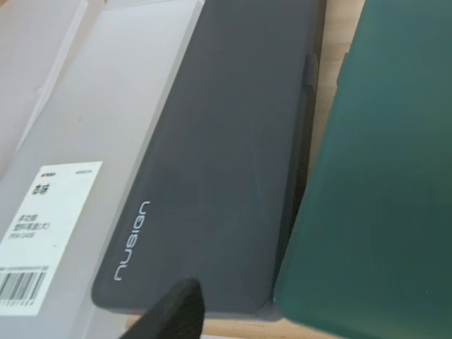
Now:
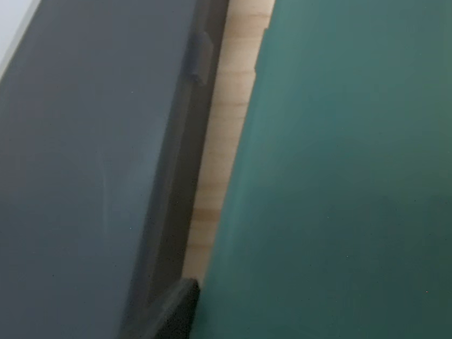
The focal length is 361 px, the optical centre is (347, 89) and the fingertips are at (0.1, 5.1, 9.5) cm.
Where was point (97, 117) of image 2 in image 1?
[242, 113]
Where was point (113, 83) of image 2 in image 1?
[252, 89]
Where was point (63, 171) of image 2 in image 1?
[223, 149]
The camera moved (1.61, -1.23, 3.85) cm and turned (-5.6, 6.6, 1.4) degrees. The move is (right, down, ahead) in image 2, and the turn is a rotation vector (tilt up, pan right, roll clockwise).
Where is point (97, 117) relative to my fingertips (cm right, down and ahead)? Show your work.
In image 1: (242, 113)
Lens distortion: small
Corrected for the turn = (242, 113) rotated by (5.6, -6.6, -1.4) degrees = (196, 81)
Shift in x = 196 - 97 = 99 px
Pixels from centre = 196 - 347 = -151 px
Depth = (focal length · move right - pixels from centre · move ahead) / shift = (361 · 1.61 - (-151) · 3.85) / 99 = (581.21 - (-581.35)) / 99 = 1162.56 / 99 = 11.7 cm
Right of the camera = (x - centre x) · depth / focal length = (97 - 347) · 11.7 / 361 = -8.1 cm
Down from the camera = (y - centre y) · depth / focal length = (117 - 89) · 11.7 / 361 = 0.9 cm
From the fingertips = (right, down, depth) - fingertips = (-8.1, 0.9, 11.7) - (0.1, 5.1, 9.5) = (-8.2, -4.2, 2.2) cm
Is that point where the fingertips would close? no
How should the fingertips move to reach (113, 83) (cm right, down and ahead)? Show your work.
In image 1: (252, 89)
Lens distortion: small
Corrected for the turn = (252, 89) rotated by (5.6, -6.6, -1.4) degrees = (205, 56)
Shift in x = 205 - 113 = 92 px
Pixels from centre = 205 - 347 = -142 px
Depth = (focal length · move right - pixels from centre · move ahead) / shift = (361 · 1.61 - (-142) · 3.85) / 92 = (581.21 - (-546.7)) / 92 = 1127.91 / 92 = 12.3 cm
Right of the camera = (x - centre x) · depth / focal length = (113 - 347) · 12.3 / 361 = -8.0 cm
Down from the camera = (y - centre y) · depth / focal length = (83 - 89) · 12.3 / 361 = -0.2 cm
From the fingertips = (right, down, depth) - fingertips = (-8.0, -0.2, 12.3) - (0.1, 5.1, 9.5) = (-8.1, -5.3, 2.8) cm
Is that point where the fingertips would close? no
